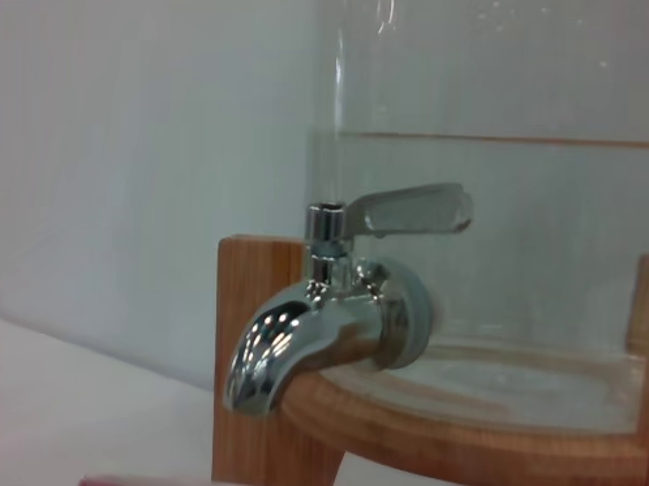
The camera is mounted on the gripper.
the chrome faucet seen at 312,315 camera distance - 20.6 cm
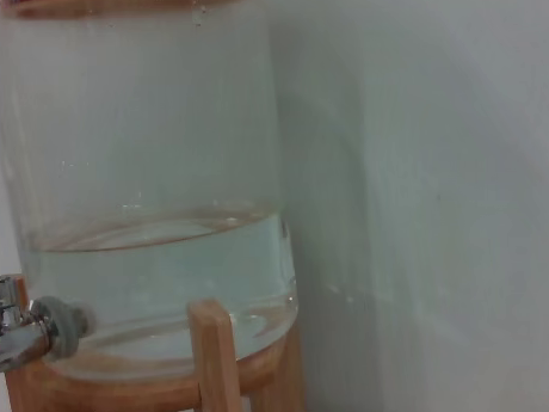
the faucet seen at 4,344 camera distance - 34.9 cm
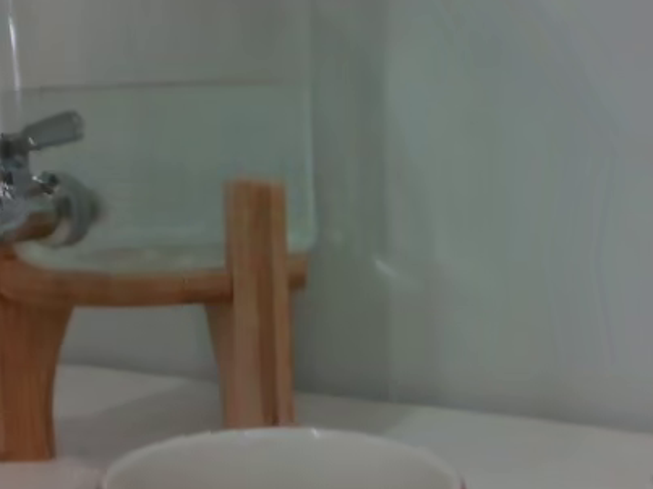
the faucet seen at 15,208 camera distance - 40.5 cm
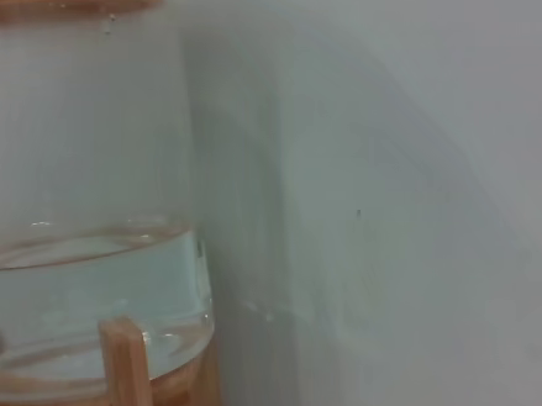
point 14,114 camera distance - 33.5 cm
